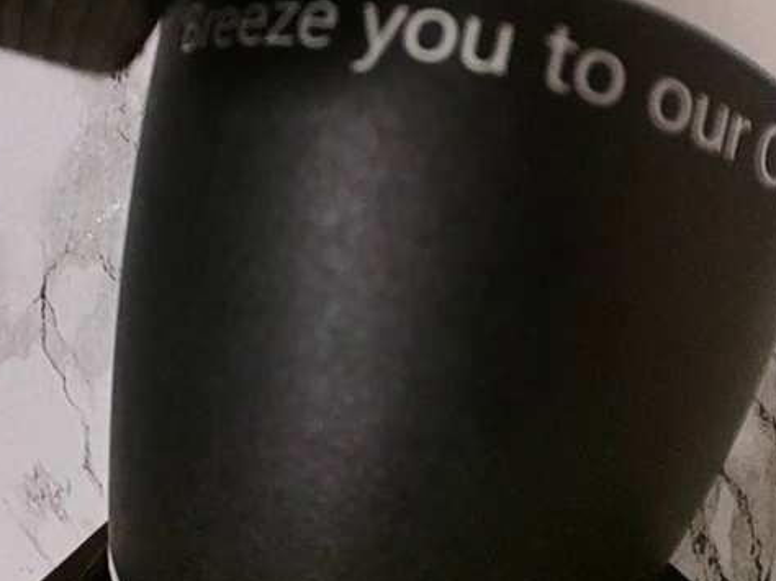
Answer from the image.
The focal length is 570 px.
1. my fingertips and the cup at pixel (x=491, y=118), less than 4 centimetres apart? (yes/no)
No.
